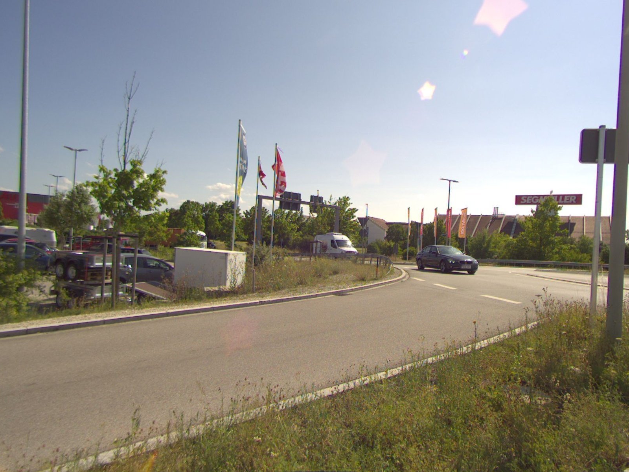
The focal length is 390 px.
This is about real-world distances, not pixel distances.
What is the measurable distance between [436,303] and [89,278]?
10.9 meters

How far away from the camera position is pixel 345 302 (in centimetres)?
880

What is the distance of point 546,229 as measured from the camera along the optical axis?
161 ft

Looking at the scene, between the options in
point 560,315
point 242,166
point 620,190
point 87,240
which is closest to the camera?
point 620,190

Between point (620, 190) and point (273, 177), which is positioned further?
point (273, 177)

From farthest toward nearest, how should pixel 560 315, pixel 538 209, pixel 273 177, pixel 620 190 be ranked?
pixel 538 209
pixel 273 177
pixel 560 315
pixel 620 190

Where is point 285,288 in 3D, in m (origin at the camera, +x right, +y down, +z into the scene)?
(-0.83, 1.48, 11.29)

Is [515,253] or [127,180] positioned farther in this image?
[515,253]

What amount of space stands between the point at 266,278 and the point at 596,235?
8661mm

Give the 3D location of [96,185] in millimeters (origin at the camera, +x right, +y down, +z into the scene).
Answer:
(-4915, -1101, 8811)

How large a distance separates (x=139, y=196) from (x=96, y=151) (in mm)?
1452

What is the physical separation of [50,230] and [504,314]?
40546mm

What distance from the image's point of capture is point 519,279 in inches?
599

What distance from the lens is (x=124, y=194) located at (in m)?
9.57

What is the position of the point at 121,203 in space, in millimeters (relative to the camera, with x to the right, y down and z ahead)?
(-4777, -773, 9667)

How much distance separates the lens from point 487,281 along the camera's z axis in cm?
1386

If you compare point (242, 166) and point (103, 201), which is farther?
point (242, 166)

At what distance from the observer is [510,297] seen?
9911 mm

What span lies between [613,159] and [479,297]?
5684 millimetres

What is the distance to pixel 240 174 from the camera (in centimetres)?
1989

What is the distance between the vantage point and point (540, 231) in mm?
50634

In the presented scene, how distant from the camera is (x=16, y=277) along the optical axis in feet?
25.6

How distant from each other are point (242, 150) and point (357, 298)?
41.6 ft
